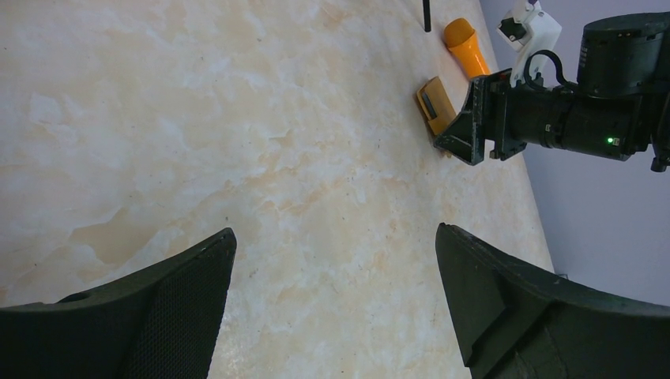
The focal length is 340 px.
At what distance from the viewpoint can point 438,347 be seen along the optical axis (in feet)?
1.259

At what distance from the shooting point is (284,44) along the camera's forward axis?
32.2 centimetres

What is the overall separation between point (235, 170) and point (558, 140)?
30.7 centimetres

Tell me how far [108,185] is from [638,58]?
38.7 centimetres

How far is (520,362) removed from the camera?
80mm

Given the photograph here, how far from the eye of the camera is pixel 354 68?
39.1 centimetres

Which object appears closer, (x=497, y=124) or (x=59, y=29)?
(x=59, y=29)

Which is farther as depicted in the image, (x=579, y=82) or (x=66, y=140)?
(x=579, y=82)

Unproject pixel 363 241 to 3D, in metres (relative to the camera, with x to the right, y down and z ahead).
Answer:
(0.023, 0.051, 0.338)

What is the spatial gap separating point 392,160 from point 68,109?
30.0 centimetres

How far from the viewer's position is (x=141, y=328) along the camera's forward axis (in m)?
0.075

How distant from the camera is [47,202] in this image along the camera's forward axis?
17.8 centimetres

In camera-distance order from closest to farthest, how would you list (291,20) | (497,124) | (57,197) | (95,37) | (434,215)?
(57,197), (95,37), (291,20), (497,124), (434,215)

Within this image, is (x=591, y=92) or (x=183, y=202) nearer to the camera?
(x=183, y=202)

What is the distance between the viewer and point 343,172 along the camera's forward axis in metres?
0.340

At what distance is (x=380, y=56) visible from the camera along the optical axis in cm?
43.5

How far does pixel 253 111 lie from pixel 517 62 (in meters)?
0.273

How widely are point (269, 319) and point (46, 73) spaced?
20.6 centimetres

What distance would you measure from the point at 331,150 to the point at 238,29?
5.26 inches

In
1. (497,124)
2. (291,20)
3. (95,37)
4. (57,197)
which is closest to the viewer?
(57,197)

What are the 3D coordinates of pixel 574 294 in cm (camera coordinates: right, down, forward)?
(5.0, 2.3, 7.2)

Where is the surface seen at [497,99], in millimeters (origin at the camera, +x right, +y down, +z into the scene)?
(167, -96, 361)

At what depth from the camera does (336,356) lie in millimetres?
285
